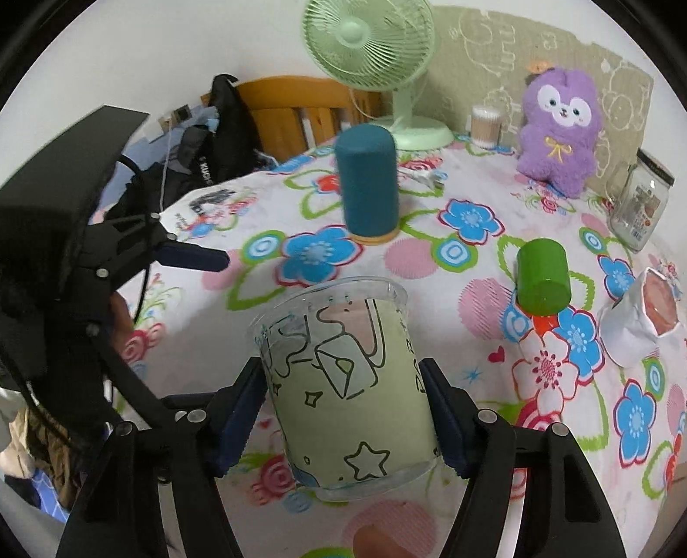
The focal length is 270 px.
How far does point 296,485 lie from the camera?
0.446ft

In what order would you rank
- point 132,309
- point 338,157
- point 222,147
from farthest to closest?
point 222,147
point 132,309
point 338,157

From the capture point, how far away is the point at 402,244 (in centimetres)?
26.3

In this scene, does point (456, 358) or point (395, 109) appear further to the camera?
point (395, 109)

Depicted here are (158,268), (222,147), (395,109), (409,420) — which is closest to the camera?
(409,420)

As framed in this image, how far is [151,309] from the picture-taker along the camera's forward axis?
256 millimetres

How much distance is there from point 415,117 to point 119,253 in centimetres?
54.8

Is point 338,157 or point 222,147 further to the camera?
point 222,147

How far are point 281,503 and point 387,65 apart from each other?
1.618ft

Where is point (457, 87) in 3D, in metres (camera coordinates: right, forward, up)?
(0.224, 0.394, 0.382)

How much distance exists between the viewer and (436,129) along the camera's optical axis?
0.424 meters

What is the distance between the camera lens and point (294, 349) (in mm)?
86

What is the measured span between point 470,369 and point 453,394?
0.110 meters

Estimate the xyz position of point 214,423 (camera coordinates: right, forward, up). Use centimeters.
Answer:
(-4.1, 6.8, -4.5)

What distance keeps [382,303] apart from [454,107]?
53.7 centimetres

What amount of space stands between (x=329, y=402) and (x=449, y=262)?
203 millimetres

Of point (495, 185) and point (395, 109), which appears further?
point (395, 109)

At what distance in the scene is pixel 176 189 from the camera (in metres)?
0.784

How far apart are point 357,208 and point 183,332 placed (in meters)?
0.209

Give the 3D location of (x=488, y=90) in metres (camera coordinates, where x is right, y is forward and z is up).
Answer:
(0.270, 0.356, 0.360)

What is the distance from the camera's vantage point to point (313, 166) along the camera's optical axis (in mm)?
407

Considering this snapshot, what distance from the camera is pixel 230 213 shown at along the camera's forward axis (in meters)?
0.354

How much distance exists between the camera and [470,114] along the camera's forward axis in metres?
0.417
